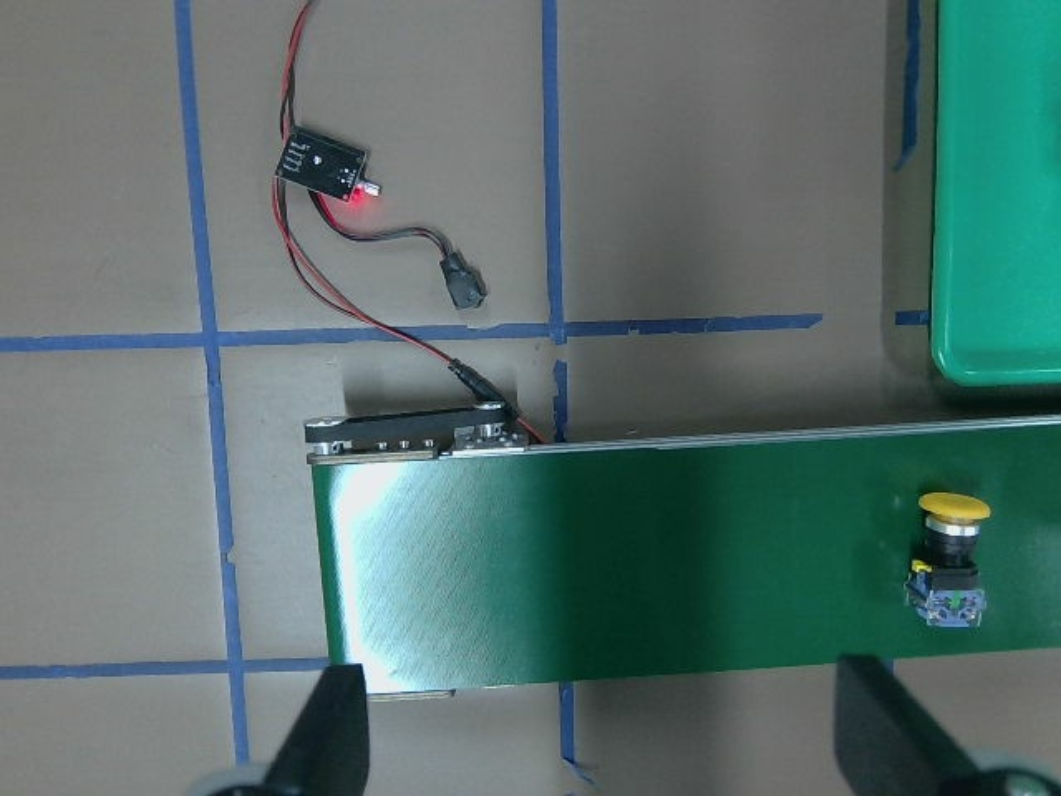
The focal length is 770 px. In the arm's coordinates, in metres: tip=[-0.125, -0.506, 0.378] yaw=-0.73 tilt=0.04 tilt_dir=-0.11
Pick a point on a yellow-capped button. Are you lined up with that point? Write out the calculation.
Yellow-capped button: at (952, 506)
Where the gripper would land: (543, 449)
Gap right in the picture ≈ 0.248 m
Gap up in the picture ≈ -0.039 m
Picture right, in the arm's axes = (cos(yaw), sin(yaw)) = (cos(-0.73), sin(-0.73)) = (0.745, -0.667)
Picture up, in the arm's axes = (-sin(yaw), cos(yaw)) = (0.667, 0.745)
Move = gap right × picture right + gap up × picture up = 0.248 × (0.745, -0.667) + (-0.039) × (0.667, 0.745) = (0.159, -0.194) m
Goal = tip + move = (-0.125, -0.506) + (0.159, -0.194) = (0.034, -0.700) m
Length of the move = √(0.159² + (-0.194)²) = 0.251 m
Lined up (within 0.02 m)? 0.251 ≥ 0.02, so no
